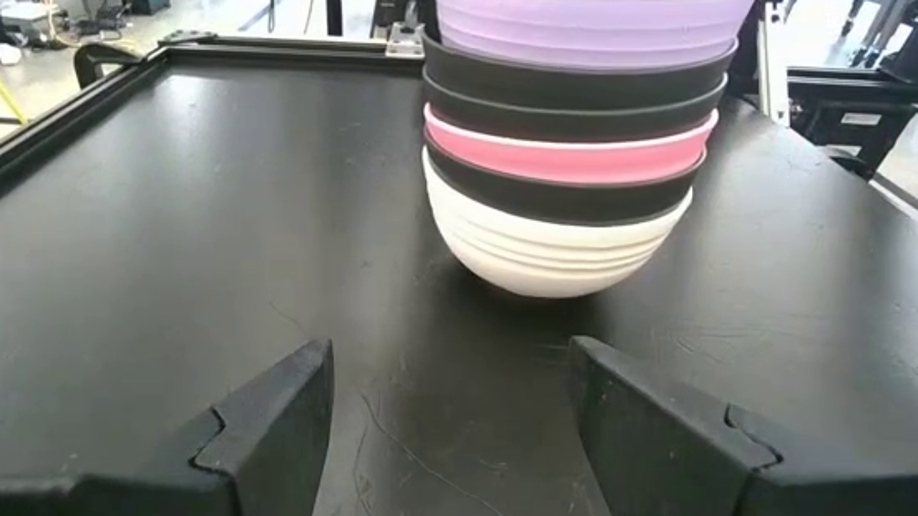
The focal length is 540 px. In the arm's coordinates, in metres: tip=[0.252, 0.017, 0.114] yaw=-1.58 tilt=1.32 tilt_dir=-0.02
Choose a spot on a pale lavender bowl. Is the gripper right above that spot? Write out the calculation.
Pale lavender bowl: at (591, 10)
Spot straight below the gripper: below the image
Offset right in the image ≈ 0.054 m
Offset up in the image ≈ 0.126 m
Image right, in the arm's axes = (cos(yaw), sin(yaw)) = (cos(-1.58), sin(-1.58)) = (-0.009, -1.000)
Image up, in the arm's axes = (-sin(yaw), cos(yaw)) = (1.000, -0.009)
Move = offset right × image right + offset up × image up = 0.054 × (-0.009, -1.000) + 0.126 × (1.000, -0.009) = (0.126, -0.055) m
Target = tip + move = (0.252, 0.017) + (0.126, -0.055) = (0.378, -0.038) m
Distance to move = √(0.126² + (-0.055)²) = 0.137 m
Lined up (within 0.02 m)? 0.137 ≥ 0.02, so no
